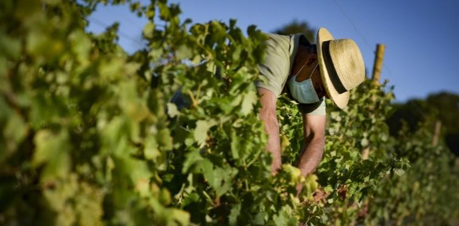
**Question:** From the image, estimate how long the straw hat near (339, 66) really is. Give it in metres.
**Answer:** 0.302 m

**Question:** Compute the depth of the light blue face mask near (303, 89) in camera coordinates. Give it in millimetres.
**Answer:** 2369 mm

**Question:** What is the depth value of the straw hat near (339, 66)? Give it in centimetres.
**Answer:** 232.5 cm

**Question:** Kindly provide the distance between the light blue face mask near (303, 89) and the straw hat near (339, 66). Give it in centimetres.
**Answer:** 15.9 cm

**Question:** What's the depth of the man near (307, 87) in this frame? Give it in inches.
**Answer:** 93.4 in

